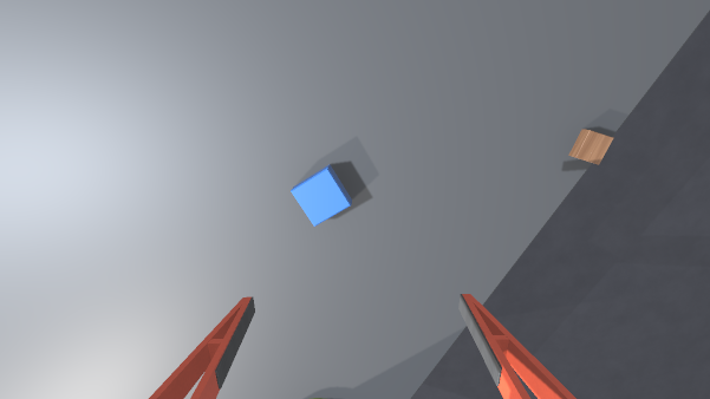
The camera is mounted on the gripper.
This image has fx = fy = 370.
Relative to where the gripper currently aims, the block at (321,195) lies 2.5 cm to the left and 0.1 cm up.
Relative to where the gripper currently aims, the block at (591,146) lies 17.4 cm to the right and 3.9 cm up.
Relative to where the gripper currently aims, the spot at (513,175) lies 12.6 cm to the right and 1.5 cm up.
